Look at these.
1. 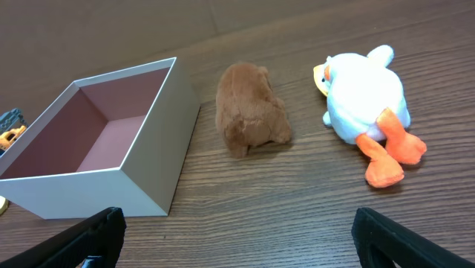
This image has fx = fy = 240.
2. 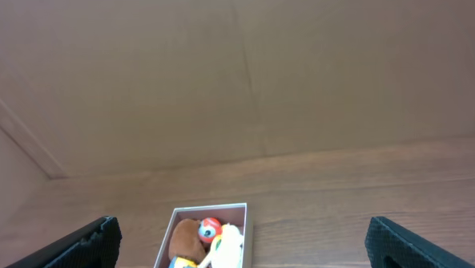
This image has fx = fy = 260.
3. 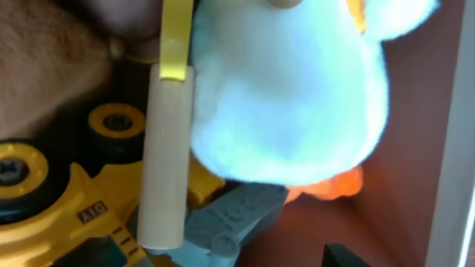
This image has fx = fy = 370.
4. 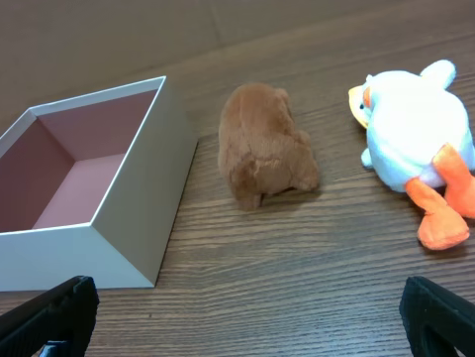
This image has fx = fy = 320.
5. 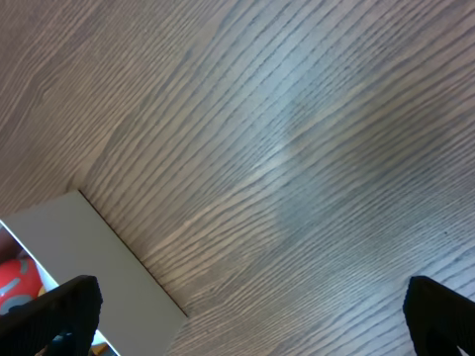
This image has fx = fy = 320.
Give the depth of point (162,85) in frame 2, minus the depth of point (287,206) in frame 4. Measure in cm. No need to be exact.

47 cm.

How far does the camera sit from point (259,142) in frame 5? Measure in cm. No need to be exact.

29 cm.

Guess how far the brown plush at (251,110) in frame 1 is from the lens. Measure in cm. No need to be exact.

26 cm.

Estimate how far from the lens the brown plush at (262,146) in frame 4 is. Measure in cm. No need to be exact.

26 cm.

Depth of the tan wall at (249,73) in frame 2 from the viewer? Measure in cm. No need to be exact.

71 cm.

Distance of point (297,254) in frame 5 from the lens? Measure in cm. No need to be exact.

31 cm.

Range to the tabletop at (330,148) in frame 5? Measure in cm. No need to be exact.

28 cm.

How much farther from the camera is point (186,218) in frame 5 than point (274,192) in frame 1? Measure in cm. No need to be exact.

8 cm.

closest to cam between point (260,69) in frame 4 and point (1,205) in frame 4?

Point (1,205) in frame 4.

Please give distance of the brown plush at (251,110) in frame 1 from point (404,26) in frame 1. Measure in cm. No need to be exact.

34 cm.

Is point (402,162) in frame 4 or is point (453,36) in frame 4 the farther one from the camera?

Point (453,36) in frame 4.

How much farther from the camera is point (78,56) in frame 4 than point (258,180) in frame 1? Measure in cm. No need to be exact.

35 cm.

